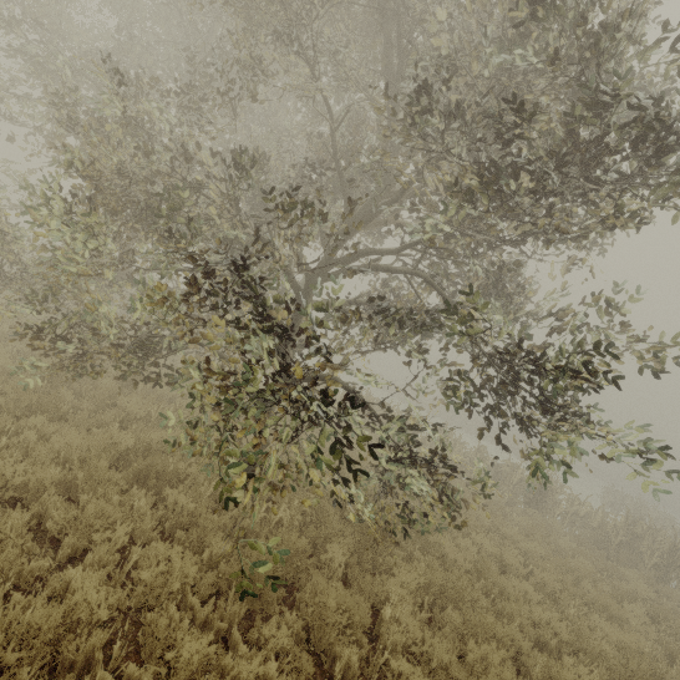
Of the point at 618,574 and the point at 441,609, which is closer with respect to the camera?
the point at 441,609

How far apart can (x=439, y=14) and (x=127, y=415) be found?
880cm

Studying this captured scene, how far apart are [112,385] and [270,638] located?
22.3 ft

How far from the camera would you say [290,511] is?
6.67 metres

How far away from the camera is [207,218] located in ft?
22.0

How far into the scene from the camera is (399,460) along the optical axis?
583 centimetres

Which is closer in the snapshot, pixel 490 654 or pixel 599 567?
pixel 490 654

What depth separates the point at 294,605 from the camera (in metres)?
5.56

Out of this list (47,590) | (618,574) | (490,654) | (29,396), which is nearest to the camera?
(47,590)

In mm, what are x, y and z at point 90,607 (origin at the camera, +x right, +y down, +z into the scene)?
(-2277, 2414, 3683)

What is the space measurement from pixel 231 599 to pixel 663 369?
5.54m

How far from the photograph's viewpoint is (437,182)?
569 centimetres

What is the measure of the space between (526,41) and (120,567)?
8148mm

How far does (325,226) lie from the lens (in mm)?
8146

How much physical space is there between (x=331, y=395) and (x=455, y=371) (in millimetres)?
3061

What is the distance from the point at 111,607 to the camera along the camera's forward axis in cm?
392

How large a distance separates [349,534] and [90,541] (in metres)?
4.02

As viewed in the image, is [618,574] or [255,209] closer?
[255,209]

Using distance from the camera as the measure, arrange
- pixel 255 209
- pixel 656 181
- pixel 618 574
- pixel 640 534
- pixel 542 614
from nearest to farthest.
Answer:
pixel 656 181, pixel 542 614, pixel 255 209, pixel 618 574, pixel 640 534

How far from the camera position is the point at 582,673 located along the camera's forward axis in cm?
573

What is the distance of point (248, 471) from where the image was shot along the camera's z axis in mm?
7710

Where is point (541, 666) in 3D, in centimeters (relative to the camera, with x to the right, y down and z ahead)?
(274, 445, 583)
